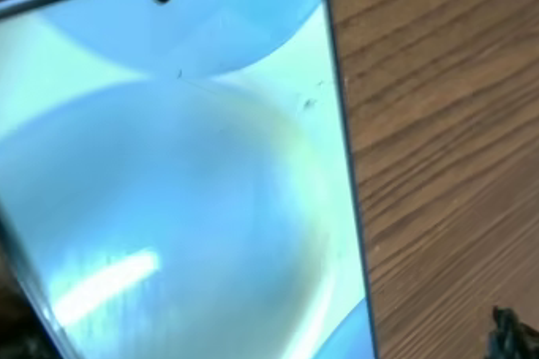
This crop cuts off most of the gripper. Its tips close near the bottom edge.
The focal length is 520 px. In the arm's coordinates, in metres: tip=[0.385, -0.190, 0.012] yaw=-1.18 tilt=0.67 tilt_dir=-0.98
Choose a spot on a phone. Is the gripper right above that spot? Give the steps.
Phone: pixel (131, 97)
Where the gripper would land: (207, 292)
Gap right in the picture ≈ -0.012 m
Gap up in the picture ≈ 0.044 m
Picture right, in the arm's axes = (cos(yaw), sin(yaw)) = (cos(-1.18), sin(-1.18)) = (0.381, -0.925)
Picture up, in the arm's axes = (-sin(yaw), cos(yaw)) = (0.925, 0.381)
Move = gap right × picture right + gap up × picture up = -0.012 × (0.381, -0.925) + 0.044 × (0.925, 0.381) = (0.036, 0.028) m
Target = tip + move = (0.385, -0.190) + (0.036, 0.028) = (0.421, -0.162) m
Length of the move = √(0.036² + 0.028²) = 0.046 m
Lined up (within 0.02 m)? 0.046 ≥ 0.02, so no
